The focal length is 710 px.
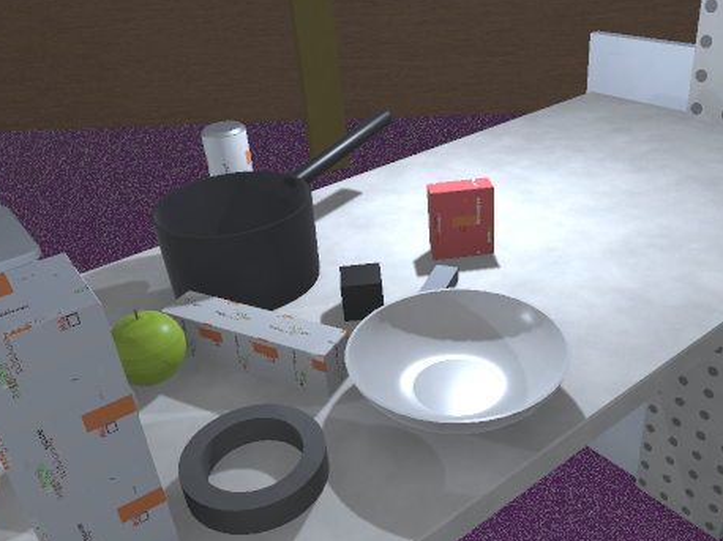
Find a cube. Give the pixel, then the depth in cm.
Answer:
[360, 291], 69.1 cm

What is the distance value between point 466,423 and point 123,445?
0.23m

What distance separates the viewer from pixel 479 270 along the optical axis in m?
0.77

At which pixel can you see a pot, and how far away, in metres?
(243, 205), 0.849 metres

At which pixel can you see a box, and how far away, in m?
(262, 341), 0.617 m

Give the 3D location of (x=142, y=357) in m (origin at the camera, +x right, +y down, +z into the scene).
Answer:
(-0.187, 0.074, 0.610)

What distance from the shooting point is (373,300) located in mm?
697

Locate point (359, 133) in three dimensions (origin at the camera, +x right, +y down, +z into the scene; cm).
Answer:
(-0.3, -16.7, 86.1)

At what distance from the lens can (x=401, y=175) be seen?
1025 mm

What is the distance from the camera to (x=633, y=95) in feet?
4.02

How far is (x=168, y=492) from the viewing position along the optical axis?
0.53m

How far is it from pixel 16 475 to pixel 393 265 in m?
0.48

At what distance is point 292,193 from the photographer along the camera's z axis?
0.82 meters

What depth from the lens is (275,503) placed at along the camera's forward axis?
0.48 m

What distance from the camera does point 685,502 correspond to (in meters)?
1.44

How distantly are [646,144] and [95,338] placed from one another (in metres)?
0.91

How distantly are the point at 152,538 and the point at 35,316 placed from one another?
0.558 feet
